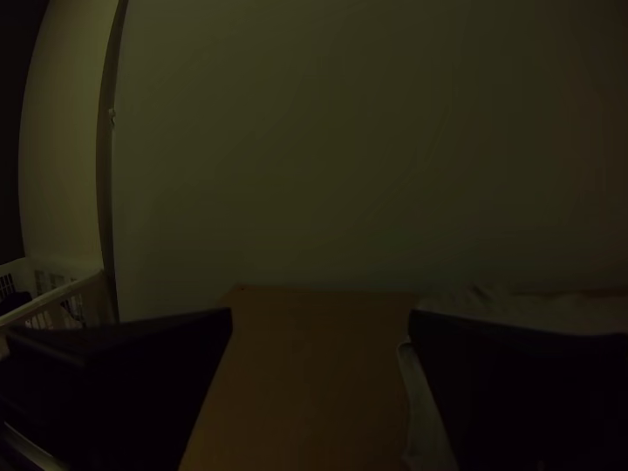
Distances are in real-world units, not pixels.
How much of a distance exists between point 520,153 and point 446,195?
0.673 ft

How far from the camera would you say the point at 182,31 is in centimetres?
55.5

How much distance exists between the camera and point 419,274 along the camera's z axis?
0.585 m

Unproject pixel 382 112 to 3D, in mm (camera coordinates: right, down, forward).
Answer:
(132, -238, 541)

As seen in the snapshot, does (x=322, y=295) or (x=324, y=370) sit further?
(x=322, y=295)

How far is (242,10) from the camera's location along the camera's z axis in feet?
1.746

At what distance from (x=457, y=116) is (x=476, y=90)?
81 mm

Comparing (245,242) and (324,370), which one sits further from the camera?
(245,242)

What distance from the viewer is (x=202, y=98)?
577 mm

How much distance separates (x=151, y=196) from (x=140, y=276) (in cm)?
20.4

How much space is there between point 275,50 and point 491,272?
0.658 m

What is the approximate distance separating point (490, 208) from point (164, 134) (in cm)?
72.8

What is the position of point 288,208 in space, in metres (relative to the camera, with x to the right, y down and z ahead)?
(-0.051, -0.054, 0.594)

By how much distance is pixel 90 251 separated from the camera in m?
0.690

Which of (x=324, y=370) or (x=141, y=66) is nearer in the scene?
(x=324, y=370)

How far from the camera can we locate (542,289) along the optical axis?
54.8 centimetres

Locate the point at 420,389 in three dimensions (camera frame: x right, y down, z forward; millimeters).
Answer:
(105, 153, 257)

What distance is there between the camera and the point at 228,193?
603 mm

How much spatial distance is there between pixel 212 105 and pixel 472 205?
1.904ft

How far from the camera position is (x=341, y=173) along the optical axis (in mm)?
571

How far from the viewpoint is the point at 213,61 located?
561 mm
